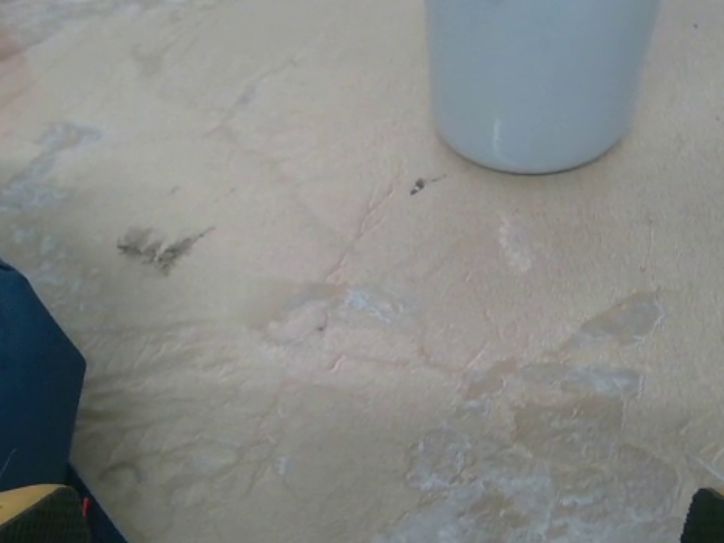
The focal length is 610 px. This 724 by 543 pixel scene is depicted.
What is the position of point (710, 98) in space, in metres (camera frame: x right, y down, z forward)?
(0.137, -0.068, 0.236)

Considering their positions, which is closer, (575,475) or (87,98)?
(575,475)

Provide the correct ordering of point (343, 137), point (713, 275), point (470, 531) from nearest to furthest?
point (470, 531) < point (713, 275) < point (343, 137)

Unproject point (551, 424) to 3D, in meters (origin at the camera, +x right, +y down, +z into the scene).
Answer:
(0.051, 0.041, 0.160)

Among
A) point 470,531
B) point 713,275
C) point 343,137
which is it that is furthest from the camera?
point 343,137

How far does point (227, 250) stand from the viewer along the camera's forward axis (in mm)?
219

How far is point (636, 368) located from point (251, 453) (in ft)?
0.36

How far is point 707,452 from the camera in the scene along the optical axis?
0.490 ft

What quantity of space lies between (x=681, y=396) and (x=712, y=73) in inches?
6.06

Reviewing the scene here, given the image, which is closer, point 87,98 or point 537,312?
point 537,312

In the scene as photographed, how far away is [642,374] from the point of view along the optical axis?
6.51 inches

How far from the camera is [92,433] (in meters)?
0.18

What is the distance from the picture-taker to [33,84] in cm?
31.2

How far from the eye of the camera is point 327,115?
0.26 metres

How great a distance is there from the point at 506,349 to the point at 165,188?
14.9cm

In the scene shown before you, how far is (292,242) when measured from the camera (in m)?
0.22

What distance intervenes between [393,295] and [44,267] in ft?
0.43

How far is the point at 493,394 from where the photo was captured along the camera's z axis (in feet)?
0.55

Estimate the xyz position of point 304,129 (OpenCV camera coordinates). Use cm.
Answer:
(-2.4, -5.9, 25.8)

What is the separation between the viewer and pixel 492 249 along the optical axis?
0.20m

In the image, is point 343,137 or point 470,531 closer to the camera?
point 470,531

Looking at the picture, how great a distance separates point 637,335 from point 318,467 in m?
0.10

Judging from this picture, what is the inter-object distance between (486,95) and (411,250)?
56 millimetres
